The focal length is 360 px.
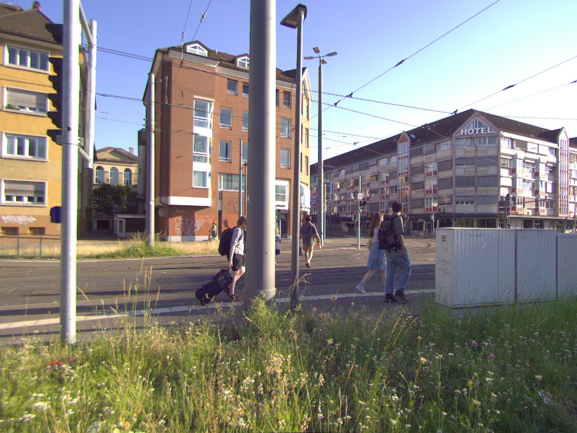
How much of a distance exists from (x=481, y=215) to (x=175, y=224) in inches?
2096

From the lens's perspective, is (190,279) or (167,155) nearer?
(190,279)

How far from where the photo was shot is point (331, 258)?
1453 centimetres

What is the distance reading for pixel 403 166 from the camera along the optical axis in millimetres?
67538

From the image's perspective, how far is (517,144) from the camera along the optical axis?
57116 mm

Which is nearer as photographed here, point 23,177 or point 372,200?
point 23,177

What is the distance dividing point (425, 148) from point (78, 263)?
199 feet

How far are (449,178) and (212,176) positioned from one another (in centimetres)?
4073

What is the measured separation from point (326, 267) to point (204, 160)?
25.7 meters

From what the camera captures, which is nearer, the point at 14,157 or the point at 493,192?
the point at 14,157

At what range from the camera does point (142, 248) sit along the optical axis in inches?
664

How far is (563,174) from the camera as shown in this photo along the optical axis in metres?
63.6

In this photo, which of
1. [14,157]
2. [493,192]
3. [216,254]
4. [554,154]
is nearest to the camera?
[216,254]

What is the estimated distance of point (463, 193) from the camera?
5628 cm

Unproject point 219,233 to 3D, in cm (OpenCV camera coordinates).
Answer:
(-126, 30, 653)

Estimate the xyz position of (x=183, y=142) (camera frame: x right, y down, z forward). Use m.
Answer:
(-9.78, -6.59, 33.60)

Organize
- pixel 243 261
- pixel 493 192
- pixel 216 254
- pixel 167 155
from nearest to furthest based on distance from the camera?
pixel 243 261, pixel 216 254, pixel 167 155, pixel 493 192

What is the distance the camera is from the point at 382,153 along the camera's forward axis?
7401cm

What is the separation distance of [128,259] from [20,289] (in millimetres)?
5957

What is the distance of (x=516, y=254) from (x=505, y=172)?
200ft

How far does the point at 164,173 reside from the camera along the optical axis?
33.8m

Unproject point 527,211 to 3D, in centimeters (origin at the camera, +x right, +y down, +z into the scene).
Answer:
(4049, -85, 5830)

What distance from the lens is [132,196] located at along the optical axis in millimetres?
55571
